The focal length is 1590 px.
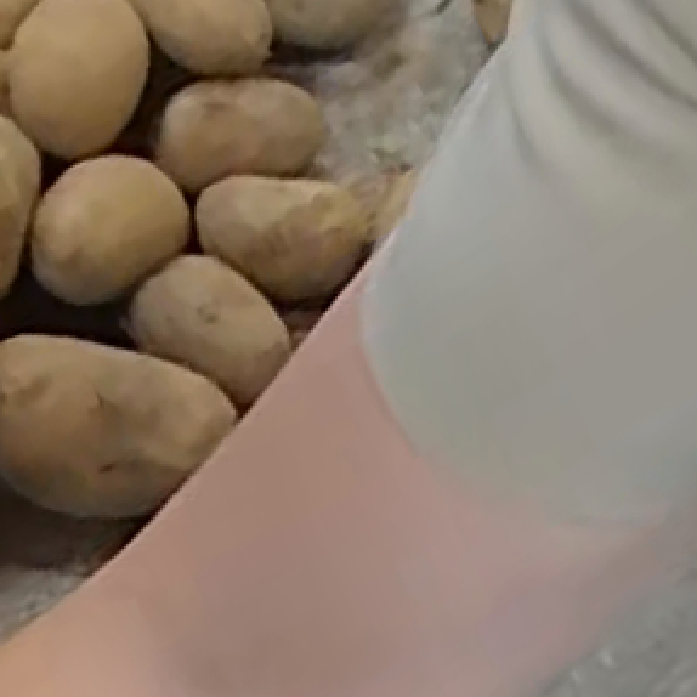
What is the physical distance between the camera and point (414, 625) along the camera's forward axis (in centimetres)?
29.3

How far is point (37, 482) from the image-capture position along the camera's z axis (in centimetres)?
65.0

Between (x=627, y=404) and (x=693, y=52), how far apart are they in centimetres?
5.8

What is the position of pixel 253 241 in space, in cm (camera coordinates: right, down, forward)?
(-4.3, -4.8, 71.4)

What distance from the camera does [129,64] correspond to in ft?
2.542

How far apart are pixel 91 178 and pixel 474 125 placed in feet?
1.507

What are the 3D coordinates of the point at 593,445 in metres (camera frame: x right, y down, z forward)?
(0.039, 0.015, 0.255)

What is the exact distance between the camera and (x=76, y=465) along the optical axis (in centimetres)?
65.0

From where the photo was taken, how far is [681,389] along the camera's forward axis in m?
0.250

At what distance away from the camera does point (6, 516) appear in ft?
2.246

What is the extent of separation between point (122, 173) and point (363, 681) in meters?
0.451

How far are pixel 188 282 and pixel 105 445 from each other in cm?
9.0

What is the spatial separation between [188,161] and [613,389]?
51.3 centimetres

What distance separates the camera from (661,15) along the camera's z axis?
226mm

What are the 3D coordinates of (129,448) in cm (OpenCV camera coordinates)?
(-9.0, 4.1, 65.3)

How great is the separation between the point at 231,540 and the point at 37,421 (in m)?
0.361

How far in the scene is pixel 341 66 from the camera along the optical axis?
2.737 ft

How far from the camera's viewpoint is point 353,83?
2.731 ft
